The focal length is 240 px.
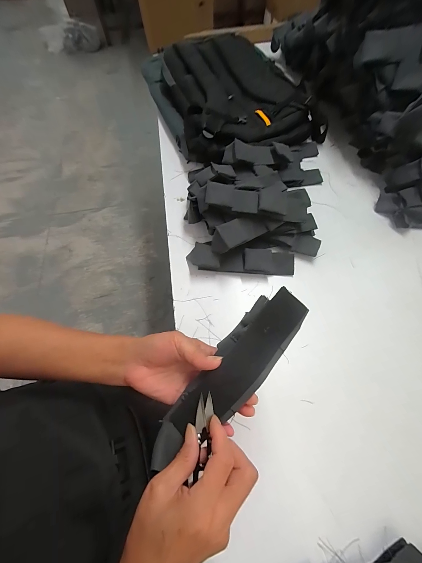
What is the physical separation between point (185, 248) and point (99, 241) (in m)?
1.290

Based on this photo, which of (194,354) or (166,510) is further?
(194,354)

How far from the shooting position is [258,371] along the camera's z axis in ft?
0.787

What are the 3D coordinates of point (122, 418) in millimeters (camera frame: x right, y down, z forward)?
(-129, 200, 353)

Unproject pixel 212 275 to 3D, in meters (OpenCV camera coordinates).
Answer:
(0.003, -0.013, 0.476)

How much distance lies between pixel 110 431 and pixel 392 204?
663 millimetres

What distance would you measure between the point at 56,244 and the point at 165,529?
5.904ft

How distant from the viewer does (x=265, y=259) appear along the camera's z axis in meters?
0.454

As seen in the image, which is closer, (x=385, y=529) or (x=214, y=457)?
(x=214, y=457)

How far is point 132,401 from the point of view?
39.3 centimetres

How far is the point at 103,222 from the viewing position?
5.406 feet

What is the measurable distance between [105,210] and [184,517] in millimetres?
1820

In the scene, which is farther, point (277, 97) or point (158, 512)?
point (277, 97)

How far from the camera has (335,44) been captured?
564 millimetres

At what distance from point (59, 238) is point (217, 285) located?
62.39 inches

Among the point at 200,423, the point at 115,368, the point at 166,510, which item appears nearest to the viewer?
the point at 166,510

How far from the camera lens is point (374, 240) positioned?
19.72 inches

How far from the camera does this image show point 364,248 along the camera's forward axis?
49.6cm

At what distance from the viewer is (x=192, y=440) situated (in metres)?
0.222

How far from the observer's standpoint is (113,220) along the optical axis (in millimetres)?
1631

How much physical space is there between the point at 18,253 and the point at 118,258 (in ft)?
2.375

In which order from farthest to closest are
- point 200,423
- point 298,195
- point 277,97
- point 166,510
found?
point 277,97
point 298,195
point 200,423
point 166,510

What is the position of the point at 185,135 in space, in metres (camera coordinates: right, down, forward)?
(-0.060, -0.347, 0.577)
